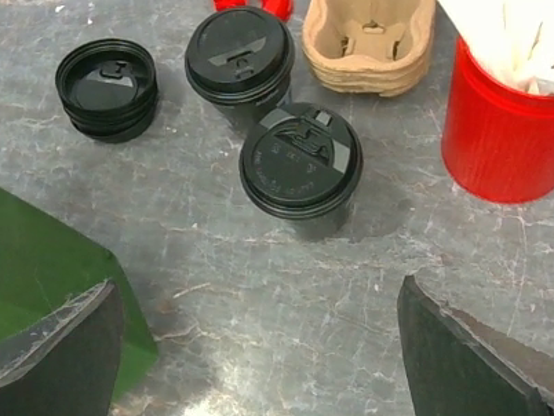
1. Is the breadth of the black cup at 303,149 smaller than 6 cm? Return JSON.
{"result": false}
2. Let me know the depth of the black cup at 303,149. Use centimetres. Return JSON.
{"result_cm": 42.7}
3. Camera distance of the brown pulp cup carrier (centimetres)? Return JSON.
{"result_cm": 53.7}
